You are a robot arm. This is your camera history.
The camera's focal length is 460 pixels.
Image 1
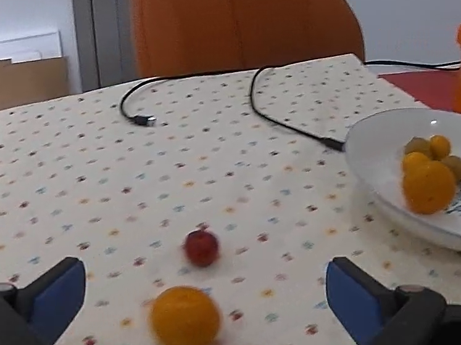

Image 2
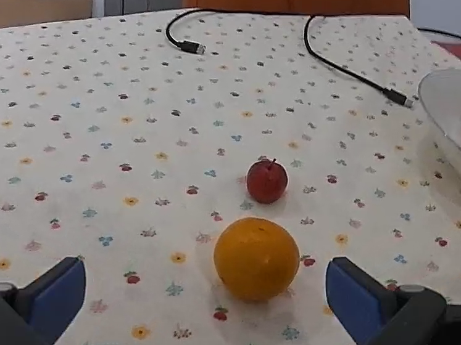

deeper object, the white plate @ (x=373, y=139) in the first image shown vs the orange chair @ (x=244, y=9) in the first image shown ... orange chair
